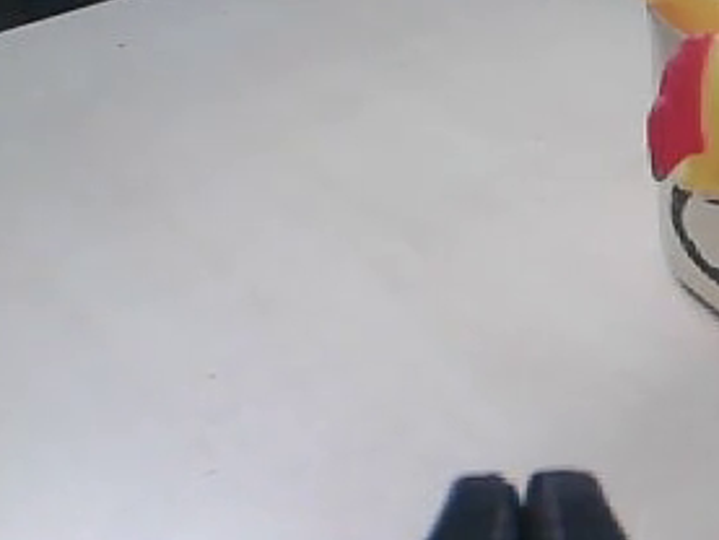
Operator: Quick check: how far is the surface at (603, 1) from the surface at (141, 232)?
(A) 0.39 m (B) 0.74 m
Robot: A
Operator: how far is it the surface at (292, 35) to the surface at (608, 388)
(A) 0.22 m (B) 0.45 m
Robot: B
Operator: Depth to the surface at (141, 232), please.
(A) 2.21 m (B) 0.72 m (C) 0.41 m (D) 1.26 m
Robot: B
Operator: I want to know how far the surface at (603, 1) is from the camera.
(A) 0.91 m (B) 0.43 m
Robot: A
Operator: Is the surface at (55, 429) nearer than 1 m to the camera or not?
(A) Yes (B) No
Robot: A
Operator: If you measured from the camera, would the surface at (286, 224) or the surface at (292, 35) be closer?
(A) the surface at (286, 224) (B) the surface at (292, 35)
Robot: A
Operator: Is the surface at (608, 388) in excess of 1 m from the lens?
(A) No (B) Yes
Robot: A
